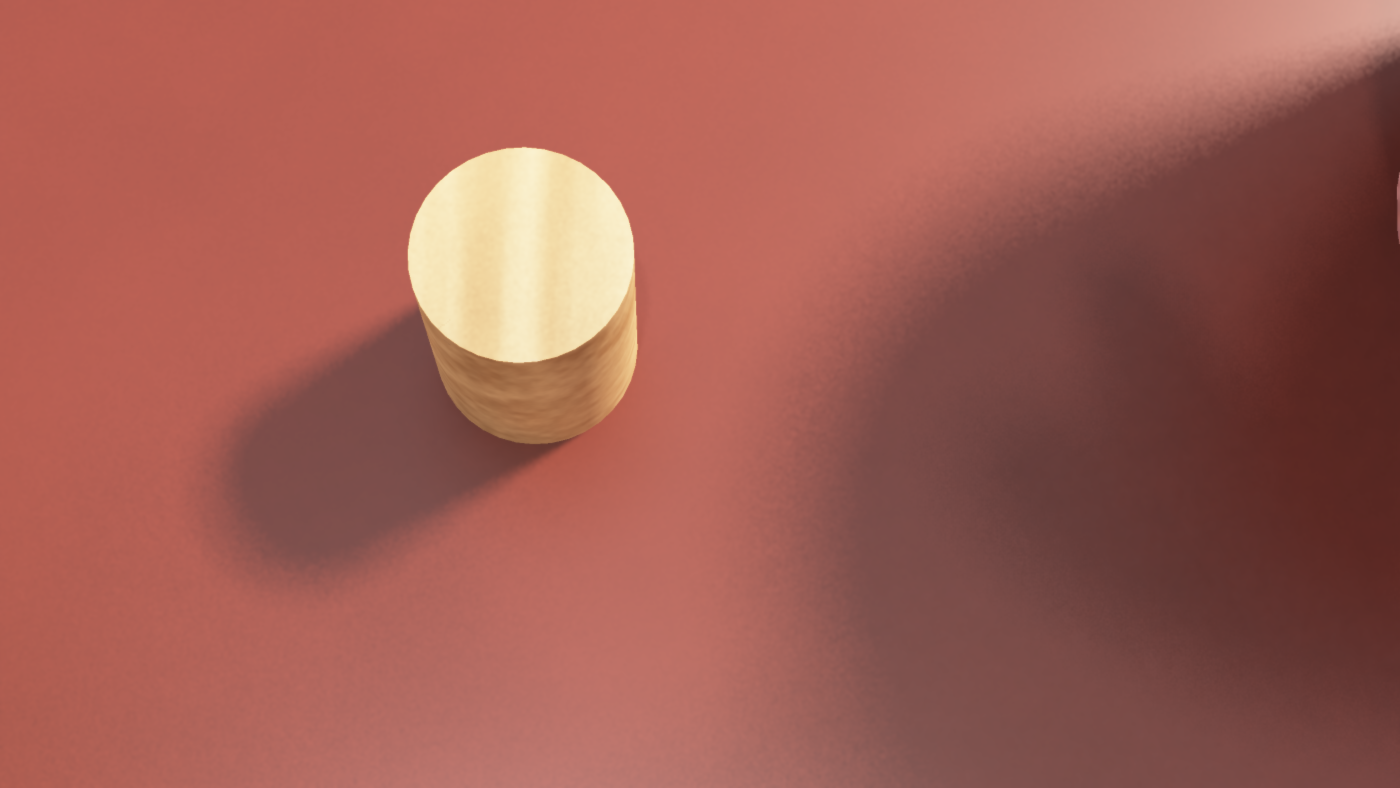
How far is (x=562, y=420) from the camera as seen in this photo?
0.33 meters

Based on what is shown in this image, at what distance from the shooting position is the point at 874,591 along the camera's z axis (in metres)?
0.33

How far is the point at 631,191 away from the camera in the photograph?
347 mm

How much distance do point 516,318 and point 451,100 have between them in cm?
6.0

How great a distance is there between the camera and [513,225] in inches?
11.95

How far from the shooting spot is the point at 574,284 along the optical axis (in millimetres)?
302

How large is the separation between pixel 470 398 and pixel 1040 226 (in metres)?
0.08

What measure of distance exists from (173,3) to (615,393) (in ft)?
0.28

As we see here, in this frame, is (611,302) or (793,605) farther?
(793,605)

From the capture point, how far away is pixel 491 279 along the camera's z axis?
30.2cm

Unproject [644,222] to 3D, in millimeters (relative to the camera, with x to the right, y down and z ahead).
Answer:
(-7, -23, 346)

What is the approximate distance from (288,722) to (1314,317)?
0.478 ft

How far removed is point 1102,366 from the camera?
0.34 metres

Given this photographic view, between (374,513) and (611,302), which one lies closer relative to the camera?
(611,302)

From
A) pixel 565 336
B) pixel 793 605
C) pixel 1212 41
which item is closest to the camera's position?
pixel 565 336

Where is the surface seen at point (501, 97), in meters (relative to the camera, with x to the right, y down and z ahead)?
(-0.027, -0.041, 0.350)

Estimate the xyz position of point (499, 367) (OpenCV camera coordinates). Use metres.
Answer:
(-0.024, -0.003, 0.302)

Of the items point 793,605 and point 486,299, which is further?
point 793,605

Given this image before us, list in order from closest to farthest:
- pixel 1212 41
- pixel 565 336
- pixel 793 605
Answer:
pixel 565 336 → pixel 793 605 → pixel 1212 41

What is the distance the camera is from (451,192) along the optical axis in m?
0.30

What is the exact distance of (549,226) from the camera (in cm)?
30.4

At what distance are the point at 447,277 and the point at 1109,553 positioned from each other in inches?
3.78

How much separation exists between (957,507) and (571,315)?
6.5 cm
